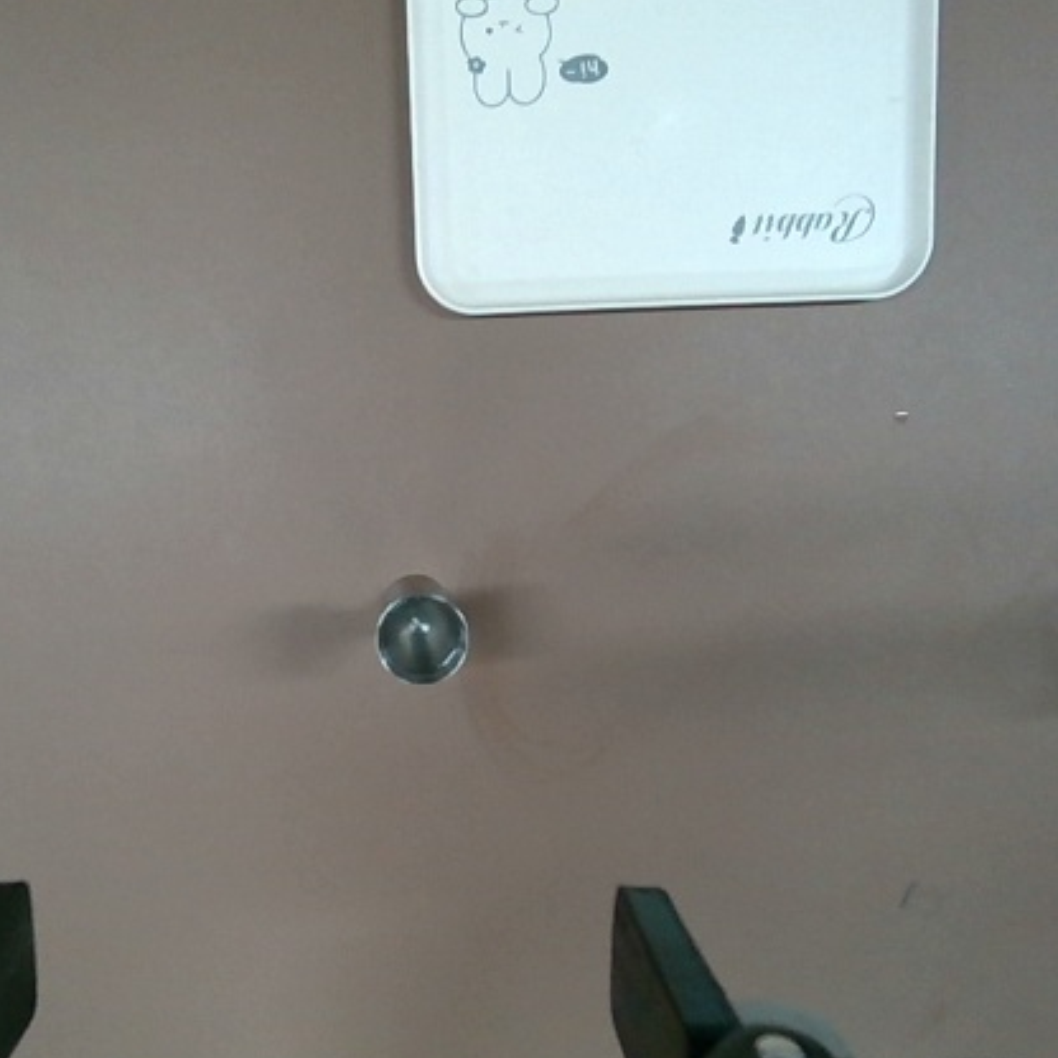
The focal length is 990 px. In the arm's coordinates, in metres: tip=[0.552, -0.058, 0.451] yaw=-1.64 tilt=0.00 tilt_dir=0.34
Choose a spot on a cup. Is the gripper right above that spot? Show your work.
Cup: at (420, 639)
Going straight down, the gripper lands at: (370, 610)
Error right in the picture ~ 0.028 m
Error up in the picture ~ -0.002 m
Picture right, in the arm's axes = (cos(yaw), sin(yaw)) = (cos(-1.64), sin(-1.64)) = (-0.069, -0.998)
Picture up, in the arm's axes = (-sin(yaw), cos(yaw)) = (0.998, -0.069)
Move = error right * picture right + error up * picture up = 0.028 * (-0.069, -0.998) + (-0.002) * (0.998, -0.069) = (-0.004, -0.028) m
Goal = tip + move = (0.552, -0.058) + (-0.004, -0.028) = (0.548, -0.086) m
Length of the move = sqrt((-0.004)**2 + (-0.028)**2) = 0.028 m
Lined up (within 0.02 m)? 0.028 >= 0.02, so no
